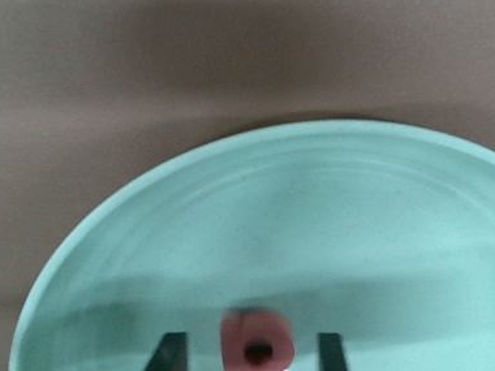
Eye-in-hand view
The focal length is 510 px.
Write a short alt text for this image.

Close-up view from a gripper over a pale turquoise dish, with a small reddish object at the bottom edge.

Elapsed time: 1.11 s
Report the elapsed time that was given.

The elapsed time is 1.11 s.

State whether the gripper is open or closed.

The gripper looks open, with its two dark fingertips apart on either side of a small object.

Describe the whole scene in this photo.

A round, shallow mint-green dish fills much of the view, resting on a plain brownish-grey surface. At the bottom edge, a small reddish-pink object with a dark spot sits between two dark gripper fingertips. The image is slightly blurry.

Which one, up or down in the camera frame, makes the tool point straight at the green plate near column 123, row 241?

up

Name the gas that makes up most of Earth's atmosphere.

Nitrogen makes up most of Earth's atmosphere.

